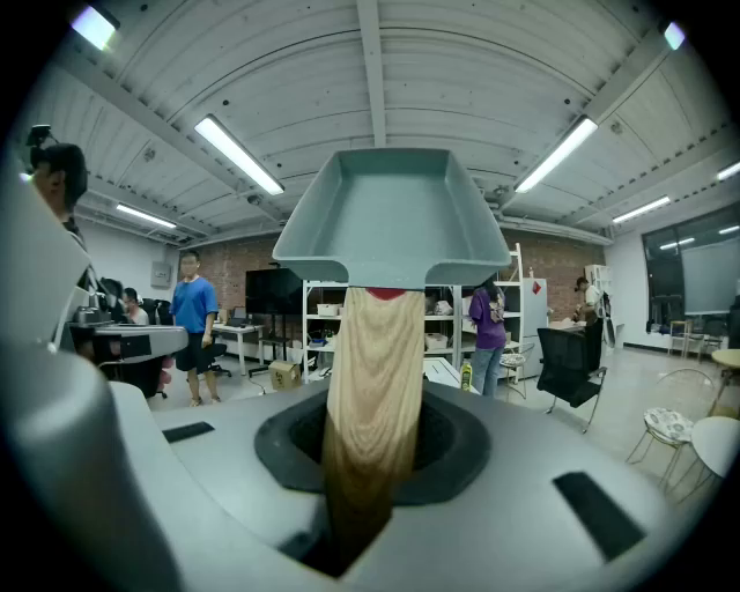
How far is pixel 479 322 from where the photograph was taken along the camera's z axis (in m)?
1.561

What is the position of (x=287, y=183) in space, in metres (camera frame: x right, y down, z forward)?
(-1.202, -1.511, 2.065)

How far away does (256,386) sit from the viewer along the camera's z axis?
2011 millimetres

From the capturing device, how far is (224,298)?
10.518ft

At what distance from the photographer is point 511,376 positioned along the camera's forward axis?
1.943m

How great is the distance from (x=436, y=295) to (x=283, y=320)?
8.083 ft

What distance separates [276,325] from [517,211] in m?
4.864

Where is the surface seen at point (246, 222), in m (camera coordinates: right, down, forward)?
(-2.770, -1.503, 3.183)

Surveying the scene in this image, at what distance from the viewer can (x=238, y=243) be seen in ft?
10.526

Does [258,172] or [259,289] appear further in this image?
[259,289]

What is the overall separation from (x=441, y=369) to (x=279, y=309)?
2440 mm

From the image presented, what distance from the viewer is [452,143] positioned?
145.7cm

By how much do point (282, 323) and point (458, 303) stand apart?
2.608 m

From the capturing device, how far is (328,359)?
2.747 metres

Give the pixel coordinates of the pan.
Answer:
[391, 220]

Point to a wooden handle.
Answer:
(374, 393)

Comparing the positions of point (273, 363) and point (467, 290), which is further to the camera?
point (467, 290)

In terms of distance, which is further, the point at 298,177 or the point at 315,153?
the point at 298,177

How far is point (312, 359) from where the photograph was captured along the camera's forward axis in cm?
266.3
